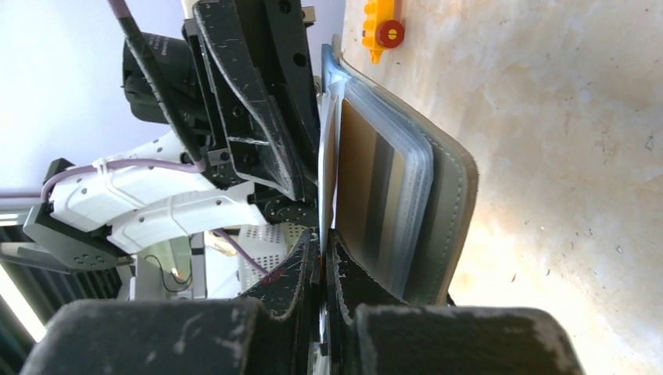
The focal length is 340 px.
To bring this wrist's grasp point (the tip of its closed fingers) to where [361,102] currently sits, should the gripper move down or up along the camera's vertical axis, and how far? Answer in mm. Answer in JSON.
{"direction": "up", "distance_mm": 54}

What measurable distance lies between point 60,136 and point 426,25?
70.5 cm

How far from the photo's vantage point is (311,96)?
186 mm

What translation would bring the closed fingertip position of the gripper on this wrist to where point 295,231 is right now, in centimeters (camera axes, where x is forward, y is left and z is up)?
(69.5, 8.7, -8.4)

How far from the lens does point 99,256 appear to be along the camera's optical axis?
42.3 centimetres

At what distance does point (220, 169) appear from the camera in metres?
0.339

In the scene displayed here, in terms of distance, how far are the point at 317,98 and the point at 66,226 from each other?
0.363 meters

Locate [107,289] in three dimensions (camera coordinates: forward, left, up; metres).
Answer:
(4.023, 2.698, -1.200)

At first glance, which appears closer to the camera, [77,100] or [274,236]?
[77,100]

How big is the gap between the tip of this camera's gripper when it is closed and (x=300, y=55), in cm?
10.7

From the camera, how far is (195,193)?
1.375 ft

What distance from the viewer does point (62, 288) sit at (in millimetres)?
3210

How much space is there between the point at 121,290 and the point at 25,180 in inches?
170.05

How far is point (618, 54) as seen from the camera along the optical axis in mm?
142

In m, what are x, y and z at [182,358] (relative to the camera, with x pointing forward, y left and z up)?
(0.030, 0.013, -0.015)

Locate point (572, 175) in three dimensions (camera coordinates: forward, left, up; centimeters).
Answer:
(16.6, -11.9, 0.7)

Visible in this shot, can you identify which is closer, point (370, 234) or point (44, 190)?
point (370, 234)

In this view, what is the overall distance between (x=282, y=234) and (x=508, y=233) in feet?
2.157

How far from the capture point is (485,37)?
0.224 meters

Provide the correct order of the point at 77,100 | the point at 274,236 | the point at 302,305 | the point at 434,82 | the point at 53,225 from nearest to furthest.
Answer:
the point at 302,305, the point at 434,82, the point at 53,225, the point at 77,100, the point at 274,236

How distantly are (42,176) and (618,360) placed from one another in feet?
3.011

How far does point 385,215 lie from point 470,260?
0.160m

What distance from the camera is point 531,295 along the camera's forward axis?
0.196 metres

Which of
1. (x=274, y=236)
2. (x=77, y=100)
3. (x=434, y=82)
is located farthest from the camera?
(x=274, y=236)

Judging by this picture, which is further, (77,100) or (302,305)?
(77,100)

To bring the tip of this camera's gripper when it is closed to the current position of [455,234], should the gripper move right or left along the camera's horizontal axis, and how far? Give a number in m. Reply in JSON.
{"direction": "right", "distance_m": 0.041}

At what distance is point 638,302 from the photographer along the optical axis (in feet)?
0.456
